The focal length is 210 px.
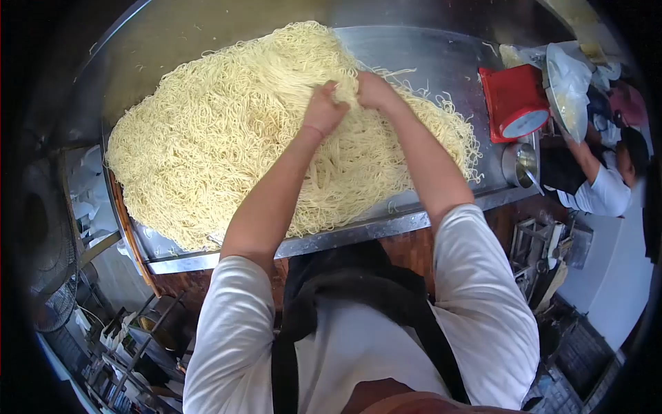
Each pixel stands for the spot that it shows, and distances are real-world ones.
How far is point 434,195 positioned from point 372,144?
196 mm

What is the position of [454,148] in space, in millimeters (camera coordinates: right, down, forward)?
(336, -174, 517)

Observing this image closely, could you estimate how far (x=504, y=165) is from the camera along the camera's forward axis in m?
0.566

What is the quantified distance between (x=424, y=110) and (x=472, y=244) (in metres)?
0.352

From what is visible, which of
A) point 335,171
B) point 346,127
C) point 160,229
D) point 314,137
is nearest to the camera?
point 314,137

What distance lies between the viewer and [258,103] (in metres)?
0.440

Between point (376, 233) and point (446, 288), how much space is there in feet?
1.080

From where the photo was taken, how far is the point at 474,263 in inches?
8.76

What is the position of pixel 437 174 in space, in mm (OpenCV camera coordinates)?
(173, -61, 332)

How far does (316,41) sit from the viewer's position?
14.64 inches

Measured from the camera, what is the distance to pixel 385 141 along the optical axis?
45.8cm

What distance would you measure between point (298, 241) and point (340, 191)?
17.7 cm

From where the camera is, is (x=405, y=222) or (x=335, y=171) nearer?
(x=335, y=171)

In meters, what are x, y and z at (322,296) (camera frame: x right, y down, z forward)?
(-0.020, 0.131, 0.302)

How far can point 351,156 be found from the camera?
46.8cm

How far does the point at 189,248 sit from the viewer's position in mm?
570

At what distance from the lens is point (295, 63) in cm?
38.0

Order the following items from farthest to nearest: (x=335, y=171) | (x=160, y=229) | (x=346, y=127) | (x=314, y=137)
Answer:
(x=160, y=229) > (x=335, y=171) > (x=346, y=127) > (x=314, y=137)

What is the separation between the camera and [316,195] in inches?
20.10

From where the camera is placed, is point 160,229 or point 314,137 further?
point 160,229

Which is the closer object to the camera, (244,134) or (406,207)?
(244,134)

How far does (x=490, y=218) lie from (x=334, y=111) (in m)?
2.116

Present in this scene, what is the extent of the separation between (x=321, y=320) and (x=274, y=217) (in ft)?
0.539
